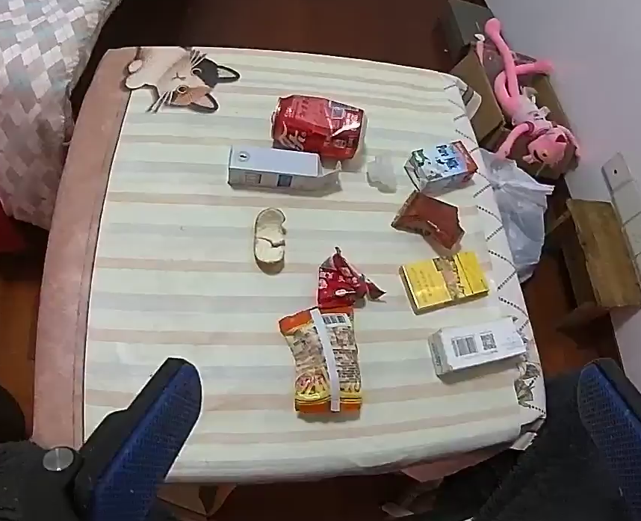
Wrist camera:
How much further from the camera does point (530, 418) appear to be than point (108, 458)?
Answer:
397 millimeters.
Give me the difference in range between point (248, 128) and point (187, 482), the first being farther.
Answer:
174 millimeters.
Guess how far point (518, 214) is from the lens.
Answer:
1018 millimeters.
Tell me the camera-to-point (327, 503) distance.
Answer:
798 millimeters.
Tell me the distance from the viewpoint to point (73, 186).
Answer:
491 millimeters.
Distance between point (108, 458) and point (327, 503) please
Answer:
841 millimeters.
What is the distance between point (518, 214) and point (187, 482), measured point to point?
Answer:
926 millimeters.
